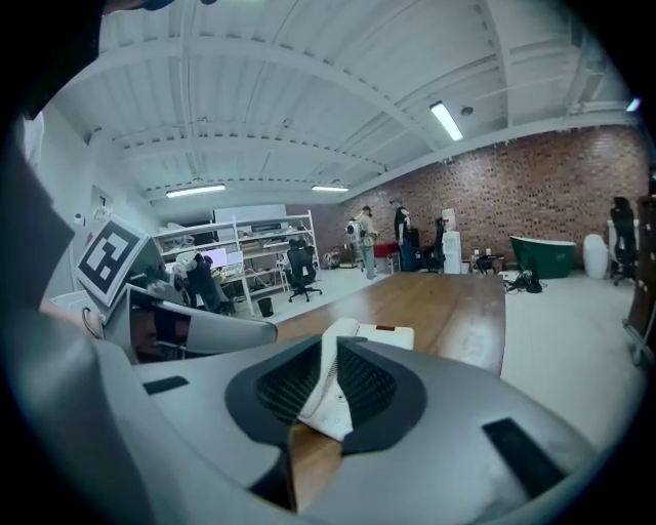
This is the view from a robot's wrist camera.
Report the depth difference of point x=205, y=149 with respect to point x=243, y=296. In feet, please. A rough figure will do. -4 ft
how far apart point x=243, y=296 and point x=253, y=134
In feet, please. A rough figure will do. 10 ft
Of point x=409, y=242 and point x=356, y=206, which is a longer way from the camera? Point x=356, y=206
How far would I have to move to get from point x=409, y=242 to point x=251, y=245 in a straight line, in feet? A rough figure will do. 11 ft
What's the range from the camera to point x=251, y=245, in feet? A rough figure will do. 11 ft
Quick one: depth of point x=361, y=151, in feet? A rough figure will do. 10 ft
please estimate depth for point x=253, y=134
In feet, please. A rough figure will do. 6 ft
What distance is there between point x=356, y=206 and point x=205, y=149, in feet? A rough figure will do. 14 ft
